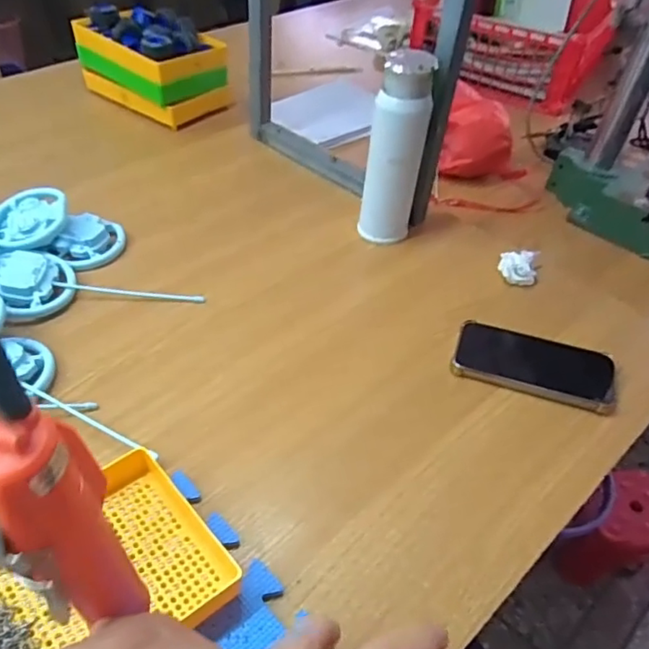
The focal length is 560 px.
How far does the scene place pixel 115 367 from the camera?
1.923ft

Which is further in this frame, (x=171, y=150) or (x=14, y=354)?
(x=171, y=150)

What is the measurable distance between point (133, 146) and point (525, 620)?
1221 millimetres

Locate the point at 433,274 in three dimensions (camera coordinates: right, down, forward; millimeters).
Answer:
(139, -59, 746)

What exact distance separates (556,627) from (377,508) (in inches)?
38.05

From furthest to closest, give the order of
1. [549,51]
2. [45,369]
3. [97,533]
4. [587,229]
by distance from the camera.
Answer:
1. [549,51]
2. [587,229]
3. [45,369]
4. [97,533]

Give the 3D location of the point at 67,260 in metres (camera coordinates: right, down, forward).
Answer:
(-0.319, -0.076, 0.687)

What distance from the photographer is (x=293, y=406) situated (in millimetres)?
548

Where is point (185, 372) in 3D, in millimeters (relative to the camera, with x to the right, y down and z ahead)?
(-151, 54, 589)

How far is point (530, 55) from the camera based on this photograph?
3.984 feet

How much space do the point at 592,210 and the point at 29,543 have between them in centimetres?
93.3

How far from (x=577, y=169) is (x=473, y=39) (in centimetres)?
49.5

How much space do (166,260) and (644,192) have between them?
2.224 feet

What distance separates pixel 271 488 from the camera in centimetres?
47.5

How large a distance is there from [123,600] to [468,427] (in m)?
0.398

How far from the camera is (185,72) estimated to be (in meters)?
0.974

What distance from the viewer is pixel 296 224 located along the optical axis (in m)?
0.821

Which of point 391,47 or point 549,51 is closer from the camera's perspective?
point 549,51

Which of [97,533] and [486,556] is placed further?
[486,556]

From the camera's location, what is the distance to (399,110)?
27.14 inches

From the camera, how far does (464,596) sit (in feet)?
1.387

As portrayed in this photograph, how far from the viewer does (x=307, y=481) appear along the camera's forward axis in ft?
1.580

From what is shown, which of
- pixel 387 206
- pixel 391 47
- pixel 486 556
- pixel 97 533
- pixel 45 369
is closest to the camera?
pixel 97 533
